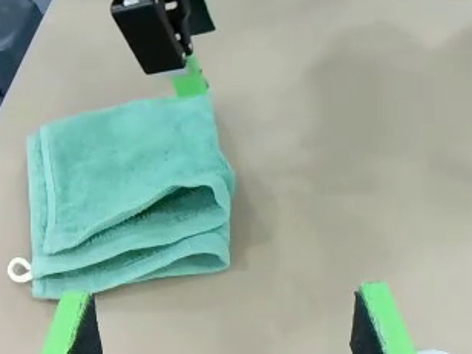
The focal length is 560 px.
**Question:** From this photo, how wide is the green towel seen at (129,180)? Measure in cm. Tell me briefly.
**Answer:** For the green towel seen at (129,180), the width is 17.6 centimetres.

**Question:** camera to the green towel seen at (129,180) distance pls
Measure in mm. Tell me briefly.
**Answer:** From the lens, the green towel seen at (129,180) is about 472 millimetres away.

